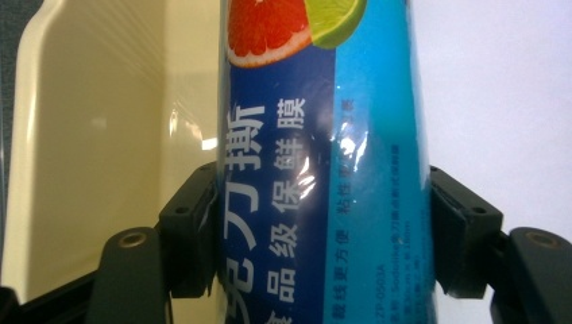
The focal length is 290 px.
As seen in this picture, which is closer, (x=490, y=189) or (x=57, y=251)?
(x=57, y=251)

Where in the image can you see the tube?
(324, 168)

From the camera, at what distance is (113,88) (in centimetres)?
21.4

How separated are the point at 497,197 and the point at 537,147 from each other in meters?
0.077

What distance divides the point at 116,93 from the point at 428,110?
29.9cm

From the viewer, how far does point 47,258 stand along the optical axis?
15.6 cm

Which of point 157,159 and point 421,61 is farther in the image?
point 421,61

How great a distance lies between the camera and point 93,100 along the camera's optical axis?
191mm

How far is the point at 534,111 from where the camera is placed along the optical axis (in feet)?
1.089

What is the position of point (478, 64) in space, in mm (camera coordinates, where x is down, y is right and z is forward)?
(-111, 216, 327)

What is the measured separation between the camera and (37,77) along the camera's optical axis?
147 millimetres

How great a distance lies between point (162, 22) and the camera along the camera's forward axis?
0.291 metres

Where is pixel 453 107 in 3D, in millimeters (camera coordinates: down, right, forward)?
(-61, 185, 322)

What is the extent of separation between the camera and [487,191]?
0.321 metres

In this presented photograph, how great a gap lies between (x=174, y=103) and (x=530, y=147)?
1.291ft

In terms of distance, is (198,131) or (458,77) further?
(458,77)

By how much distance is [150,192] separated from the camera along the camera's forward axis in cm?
27.3

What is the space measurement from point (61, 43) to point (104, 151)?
0.239 feet
